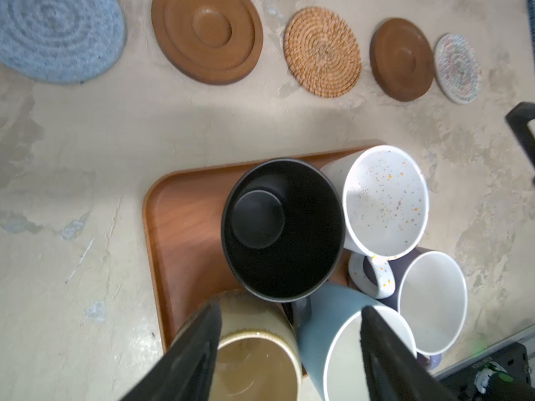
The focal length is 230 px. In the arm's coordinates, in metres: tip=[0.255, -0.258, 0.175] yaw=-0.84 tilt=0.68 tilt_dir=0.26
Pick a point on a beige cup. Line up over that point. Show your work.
Beige cup: pixel (258, 371)
Where the gripper would land: (256, 284)
Error right in the image: about 0.017 m
Error up in the image: about -0.085 m
Image right, in the arm's axes = (cos(yaw), sin(yaw)) = (cos(-0.84), sin(-0.84)) = (0.667, -0.745)
Image up, in the arm's axes = (-sin(yaw), cos(yaw)) = (0.745, 0.667)
Move = error right * image right + error up * image up = 0.017 * (0.667, -0.745) + (-0.085) * (0.745, 0.667) = (-0.052, -0.069) m
New position = tip + move = (0.255, -0.258) + (-0.052, -0.069) = (0.203, -0.327) m
Distance to move = sqrt((-0.052)^2 + (-0.069)^2) = 0.086 m
Already lined up (within 0.02 m)? 0.086 >= 0.02, so no
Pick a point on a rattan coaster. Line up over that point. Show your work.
Rattan coaster: pixel (321, 50)
Where the gripper would land: (256, 284)
Error right in the image: about 0.100 m
Error up in the image: about 0.234 m
Image right, in the arm's axes = (cos(yaw), sin(yaw)) = (cos(-0.84), sin(-0.84)) = (0.667, -0.745)
Image up, in the arm's axes = (-sin(yaw), cos(yaw)) = (0.745, 0.667)
Move = error right * image right + error up * image up = 0.100 * (0.667, -0.745) + 0.234 * (0.745, 0.667) = (0.241, 0.082) m
New position = tip + move = (0.255, -0.258) + (0.241, 0.082) = (0.496, -0.176) m
Distance to move = sqrt(0.241^2 + 0.082^2) = 0.255 m
Already lined up (within 0.02 m)? 0.255 >= 0.02, so no
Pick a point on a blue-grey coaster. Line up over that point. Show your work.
Blue-grey coaster: pixel (54, 35)
Where the gripper would land: (256, 284)
Error right in the image: about -0.158 m
Error up in the image: about 0.189 m
Image right, in the arm's axes = (cos(yaw), sin(yaw)) = (cos(-0.84), sin(-0.84)) = (0.667, -0.745)
Image up, in the arm's axes = (-sin(yaw), cos(yaw)) = (0.745, 0.667)
Move = error right * image right + error up * image up = -0.158 * (0.667, -0.745) + 0.189 * (0.745, 0.667) = (0.035, 0.244) m
New position = tip + move = (0.255, -0.258) + (0.035, 0.244) = (0.290, -0.014) m
Distance to move = sqrt(0.035^2 + 0.244^2) = 0.246 m
Already lined up (within 0.02 m)? 0.246 >= 0.02, so no
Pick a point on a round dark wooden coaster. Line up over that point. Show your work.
Round dark wooden coaster: pixel (207, 23)
Where the gripper would land: (256, 284)
Error right in the image: about -0.035 m
Error up in the image: about 0.230 m
Image right, in the arm's axes = (cos(yaw), sin(yaw)) = (cos(-0.84), sin(-0.84)) = (0.667, -0.745)
Image up, in the arm's axes = (-sin(yaw), cos(yaw)) = (0.745, 0.667)
Move = error right * image right + error up * image up = -0.035 * (0.667, -0.745) + 0.230 * (0.745, 0.667) = (0.148, 0.179) m
New position = tip + move = (0.255, -0.258) + (0.148, 0.179) = (0.403, -0.079) m
Distance to move = sqrt(0.148^2 + 0.179^2) = 0.232 m
Already lined up (within 0.02 m)? 0.232 >= 0.02, so no
